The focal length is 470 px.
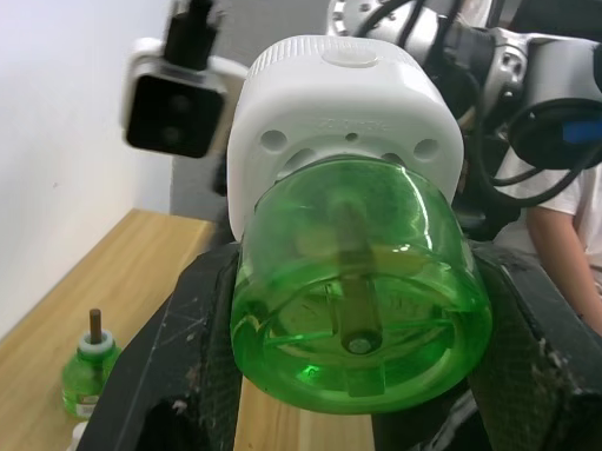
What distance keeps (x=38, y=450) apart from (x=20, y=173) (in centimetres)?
20.1

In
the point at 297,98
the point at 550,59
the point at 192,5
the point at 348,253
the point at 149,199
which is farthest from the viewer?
the point at 149,199

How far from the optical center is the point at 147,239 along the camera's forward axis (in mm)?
541

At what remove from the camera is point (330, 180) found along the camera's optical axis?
0.269 feet

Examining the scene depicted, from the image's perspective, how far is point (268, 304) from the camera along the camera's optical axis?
69mm

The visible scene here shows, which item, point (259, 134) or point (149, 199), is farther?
point (149, 199)

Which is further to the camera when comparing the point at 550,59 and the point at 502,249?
the point at 550,59

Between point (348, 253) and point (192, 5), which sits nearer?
point (348, 253)

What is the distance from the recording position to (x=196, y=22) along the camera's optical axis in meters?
0.182

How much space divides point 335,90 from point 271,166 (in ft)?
0.071

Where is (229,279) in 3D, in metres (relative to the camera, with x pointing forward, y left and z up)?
(0.080, 0.012, -0.009)

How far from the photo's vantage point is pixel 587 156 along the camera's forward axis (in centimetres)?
28.8

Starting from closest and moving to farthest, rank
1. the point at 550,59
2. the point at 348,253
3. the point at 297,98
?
the point at 348,253 → the point at 297,98 → the point at 550,59

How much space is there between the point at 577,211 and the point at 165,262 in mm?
740

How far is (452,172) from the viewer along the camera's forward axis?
0.108 m

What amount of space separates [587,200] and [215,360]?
0.929 meters

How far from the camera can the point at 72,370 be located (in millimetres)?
304

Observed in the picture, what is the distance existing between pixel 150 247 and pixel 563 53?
43.2 centimetres

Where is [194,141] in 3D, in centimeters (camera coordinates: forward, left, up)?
(20.9, 4.8, 3.8)

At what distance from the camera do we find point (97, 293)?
430mm

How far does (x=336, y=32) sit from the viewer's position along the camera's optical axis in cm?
26.8

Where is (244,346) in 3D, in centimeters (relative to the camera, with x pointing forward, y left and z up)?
(7.3, 0.9, -1.9)
